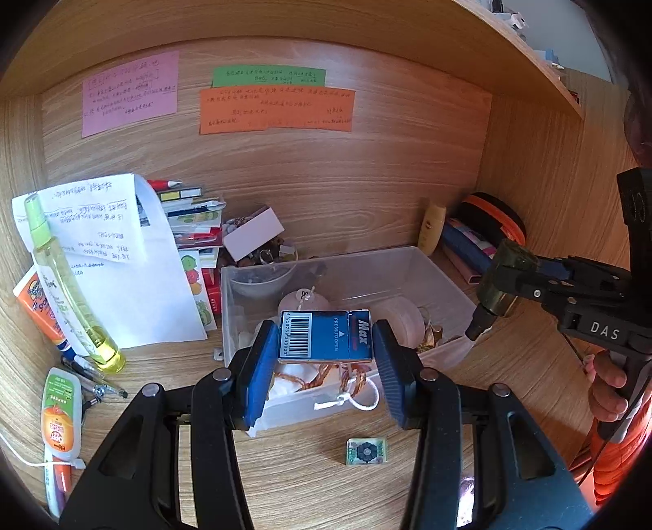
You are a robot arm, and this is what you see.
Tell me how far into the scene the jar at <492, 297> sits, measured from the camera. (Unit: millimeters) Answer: 158
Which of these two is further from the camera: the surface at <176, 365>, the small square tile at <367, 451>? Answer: surface at <176, 365>
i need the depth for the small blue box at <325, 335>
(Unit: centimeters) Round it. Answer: 12
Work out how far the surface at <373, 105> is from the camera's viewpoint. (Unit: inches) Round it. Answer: 12
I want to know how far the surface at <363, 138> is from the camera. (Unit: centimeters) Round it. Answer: 34
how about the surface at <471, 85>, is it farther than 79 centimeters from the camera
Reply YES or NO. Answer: NO.
